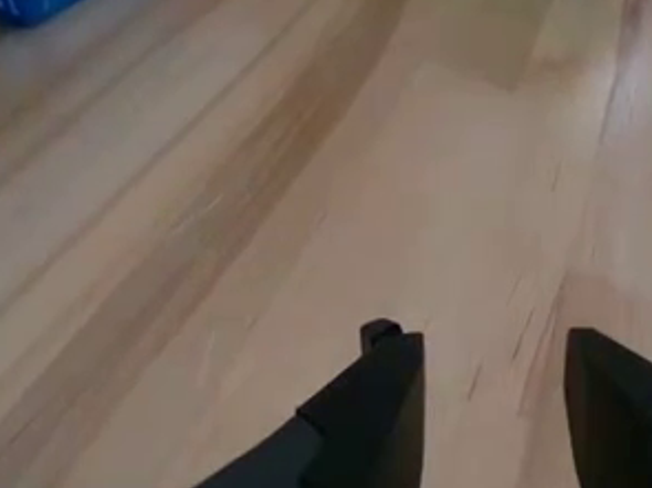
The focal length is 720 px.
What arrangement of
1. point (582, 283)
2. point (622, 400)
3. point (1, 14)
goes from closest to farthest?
1. point (622, 400)
2. point (582, 283)
3. point (1, 14)

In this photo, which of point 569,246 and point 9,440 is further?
point 569,246

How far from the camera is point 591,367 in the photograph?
88 millimetres

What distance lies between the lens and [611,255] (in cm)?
27.5

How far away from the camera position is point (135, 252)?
0.25m

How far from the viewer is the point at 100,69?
0.32 metres

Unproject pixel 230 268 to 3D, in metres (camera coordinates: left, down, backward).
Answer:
(0.031, 0.008, -0.250)

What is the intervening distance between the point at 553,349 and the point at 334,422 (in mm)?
183

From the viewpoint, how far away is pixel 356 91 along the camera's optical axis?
33.4cm

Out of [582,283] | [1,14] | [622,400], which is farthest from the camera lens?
[1,14]

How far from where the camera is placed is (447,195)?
0.29 meters

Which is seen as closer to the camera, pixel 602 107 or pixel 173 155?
pixel 173 155

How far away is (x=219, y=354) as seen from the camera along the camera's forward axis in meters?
0.23

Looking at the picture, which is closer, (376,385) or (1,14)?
(376,385)

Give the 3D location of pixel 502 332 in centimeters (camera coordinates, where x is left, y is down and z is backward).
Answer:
(-6.2, 3.1, -24.2)

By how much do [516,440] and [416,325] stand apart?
51 millimetres

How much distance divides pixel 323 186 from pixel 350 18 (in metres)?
0.14

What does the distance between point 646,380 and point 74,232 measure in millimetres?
208

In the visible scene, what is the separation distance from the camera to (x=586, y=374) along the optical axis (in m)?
0.09

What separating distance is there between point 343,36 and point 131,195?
0.15 meters

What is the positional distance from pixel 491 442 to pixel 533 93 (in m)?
0.20

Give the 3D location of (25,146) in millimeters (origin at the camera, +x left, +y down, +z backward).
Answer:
(106, -35, -277)

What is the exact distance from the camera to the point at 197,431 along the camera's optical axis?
0.21 meters
